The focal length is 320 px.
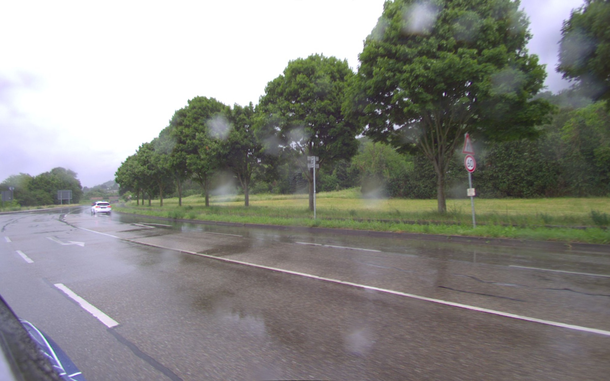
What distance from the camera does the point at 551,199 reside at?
1328 inches

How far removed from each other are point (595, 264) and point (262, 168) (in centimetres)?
2727

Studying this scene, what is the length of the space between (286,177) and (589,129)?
115 ft

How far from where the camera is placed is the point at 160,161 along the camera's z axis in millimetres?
43600

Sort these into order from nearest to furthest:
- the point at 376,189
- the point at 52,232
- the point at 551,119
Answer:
the point at 551,119
the point at 52,232
the point at 376,189

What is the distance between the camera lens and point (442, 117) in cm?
1652

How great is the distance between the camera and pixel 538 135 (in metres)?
14.6

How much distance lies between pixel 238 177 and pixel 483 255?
97.7ft

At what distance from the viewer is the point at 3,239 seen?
13.5m

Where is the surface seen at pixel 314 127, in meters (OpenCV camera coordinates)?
(0.88, -3.91, 20.52)

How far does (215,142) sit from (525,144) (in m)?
37.9

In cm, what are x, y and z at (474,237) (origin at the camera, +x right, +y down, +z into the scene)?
(552, 147, 1005)

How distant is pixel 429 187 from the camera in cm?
4601

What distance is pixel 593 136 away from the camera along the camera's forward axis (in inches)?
1387

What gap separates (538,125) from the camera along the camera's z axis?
14.5 metres

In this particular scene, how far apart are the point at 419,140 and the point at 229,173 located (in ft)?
69.8

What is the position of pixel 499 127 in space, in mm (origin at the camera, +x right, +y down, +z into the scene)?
(9157, -2752, 14578)

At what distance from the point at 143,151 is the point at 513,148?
53898 millimetres

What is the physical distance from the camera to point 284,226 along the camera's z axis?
51.8ft

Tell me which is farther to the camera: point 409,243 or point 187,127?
point 187,127

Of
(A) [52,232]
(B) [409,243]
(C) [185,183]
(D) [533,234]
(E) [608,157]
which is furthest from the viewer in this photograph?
(C) [185,183]

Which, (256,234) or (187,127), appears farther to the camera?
(187,127)
